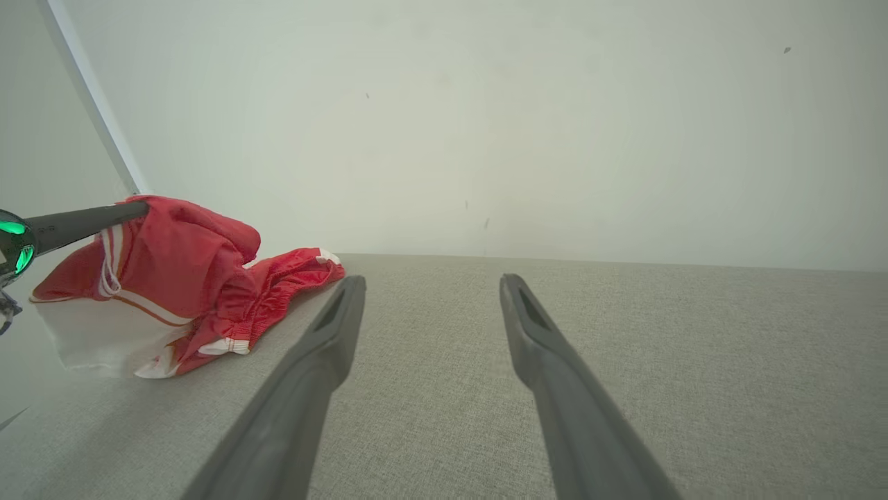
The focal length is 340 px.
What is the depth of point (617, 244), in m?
0.494
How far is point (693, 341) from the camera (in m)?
0.236
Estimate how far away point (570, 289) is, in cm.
32.5
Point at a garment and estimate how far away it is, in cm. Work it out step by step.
Location: (174, 278)
Edge pixels: (130, 221), (235, 353)
Span in pixels = sqrt((235 - 130)**2 + (353 - 221)**2) = 169 px
True span ~ 14.3 cm
Distance = focal length * true span / span in pixels = 340 * 14.3 / 169 = 28.8 cm
